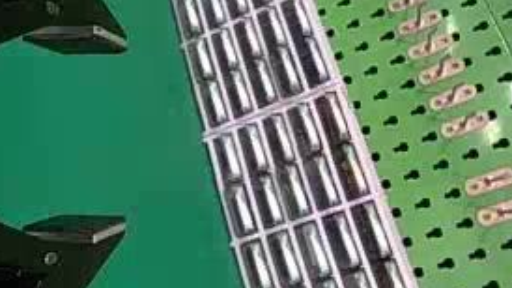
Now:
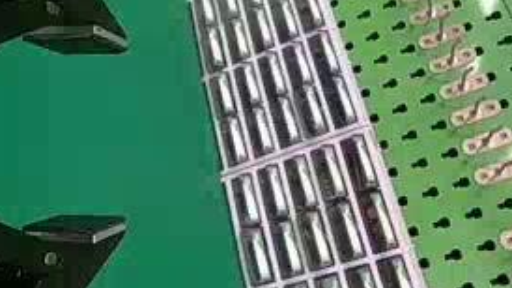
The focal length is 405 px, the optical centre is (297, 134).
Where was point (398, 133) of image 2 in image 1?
[370, 94]
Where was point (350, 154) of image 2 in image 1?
[324, 111]
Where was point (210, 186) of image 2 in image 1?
[193, 148]
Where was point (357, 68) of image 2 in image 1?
[330, 32]
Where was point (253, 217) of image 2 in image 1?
[235, 174]
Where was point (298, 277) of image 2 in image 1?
[279, 226]
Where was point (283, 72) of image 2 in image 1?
[258, 36]
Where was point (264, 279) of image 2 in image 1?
[248, 230]
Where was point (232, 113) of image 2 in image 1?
[211, 76]
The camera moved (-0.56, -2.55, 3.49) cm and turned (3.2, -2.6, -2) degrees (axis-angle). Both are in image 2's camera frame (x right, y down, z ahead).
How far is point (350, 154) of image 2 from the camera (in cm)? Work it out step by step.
Same point in image 1: (324, 111)
Lens distortion: small
With the camera's turn undone = (324, 111) rotated by (-3.2, 2.6, 2) degrees = (343, 135)
Disparity in y = 135 - 154 = -19 px
Pixels from centre = 135 - 134 = 1 px
Depth = (focal length × move down - pixels from centre × move ahead) / disparity = (405 × (-2.55) - 1 × 3.49) / (-19) = (-1032.75 - 3.49) / (-19) = -1036.24 / (-19) = 54.5 cm
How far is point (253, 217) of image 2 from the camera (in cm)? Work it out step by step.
Same point in image 1: (235, 174)
Lens distortion: small
With the camera's turn undone = (235, 174) rotated by (-3.2, 2.6, 2) degrees = (252, 195)
Disparity in y = 195 - 217 = -22 px
Pixels from centre = 195 - 134 = 61 px
Depth = (focal length × move down - pixels from centre × move ahead) / disparity = (405 × (-2.55) - 61 × 3.49) / (-22) = (-1032.75 - 212.89) / (-22) = -1245.64 / (-22) = 56.6 cm
